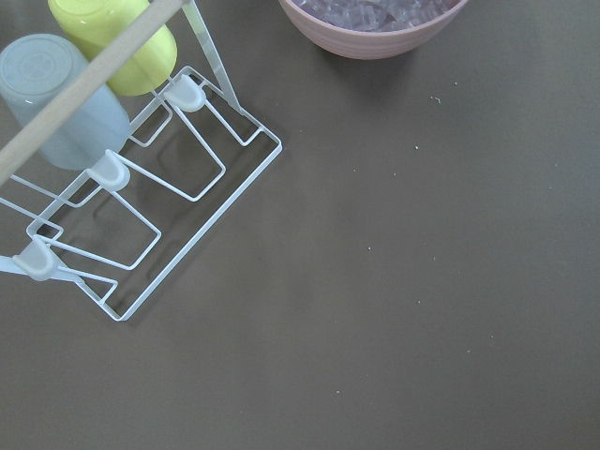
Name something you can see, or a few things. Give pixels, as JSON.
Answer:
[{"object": "wire rack", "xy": [141, 216]}]

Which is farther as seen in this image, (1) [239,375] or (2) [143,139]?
(2) [143,139]

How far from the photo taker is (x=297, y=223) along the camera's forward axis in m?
0.418

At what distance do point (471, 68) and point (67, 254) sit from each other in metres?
0.440

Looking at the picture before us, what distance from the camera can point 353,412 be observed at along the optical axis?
0.383 m

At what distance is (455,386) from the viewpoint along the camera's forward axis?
384 millimetres

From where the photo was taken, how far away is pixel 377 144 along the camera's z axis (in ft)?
1.411

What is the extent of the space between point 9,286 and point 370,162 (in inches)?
14.50

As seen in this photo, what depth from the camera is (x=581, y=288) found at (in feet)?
1.298

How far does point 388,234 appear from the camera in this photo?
0.412m

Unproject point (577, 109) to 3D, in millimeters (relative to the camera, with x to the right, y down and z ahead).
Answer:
(273, -117, 429)

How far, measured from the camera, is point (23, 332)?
0.408m

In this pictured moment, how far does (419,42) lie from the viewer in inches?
15.09

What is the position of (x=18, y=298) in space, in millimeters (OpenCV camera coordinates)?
(-269, 68, 415)

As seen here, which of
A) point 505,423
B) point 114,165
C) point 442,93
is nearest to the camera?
point 114,165

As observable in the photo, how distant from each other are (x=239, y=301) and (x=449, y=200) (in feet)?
0.724

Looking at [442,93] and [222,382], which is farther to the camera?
[442,93]

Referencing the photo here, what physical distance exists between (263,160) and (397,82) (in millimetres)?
158
